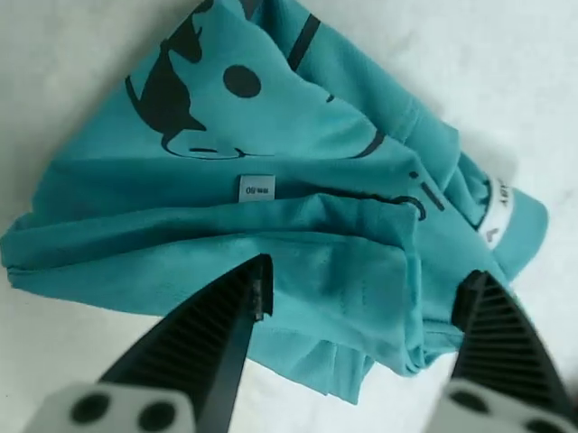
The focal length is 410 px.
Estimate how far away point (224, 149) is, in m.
0.147
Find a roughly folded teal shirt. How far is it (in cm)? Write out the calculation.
Location: (271, 181)
Opposite edges: (106, 101), (425, 366)
Apparent size = sqrt((425 - 106)**2 + (366 - 101)**2) = 415 px
True size ~ 15.7 cm
Distance from the camera = focal length * true size / apparent size = 410 * 15.7 / 415 = 15.5 cm
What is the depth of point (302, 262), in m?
0.138
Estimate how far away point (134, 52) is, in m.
0.149
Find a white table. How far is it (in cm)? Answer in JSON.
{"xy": [73, 53], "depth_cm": 15.0}
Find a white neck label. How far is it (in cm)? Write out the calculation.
Location: (495, 211)
Opposite edges: (489, 247), (504, 182)
Apparent size = sqrt((504 - 489)**2 + (247 - 182)**2) = 67 px
True size ~ 2.4 cm
Distance from the camera = focal length * true size / apparent size = 410 * 2.4 / 67 = 14.7 cm
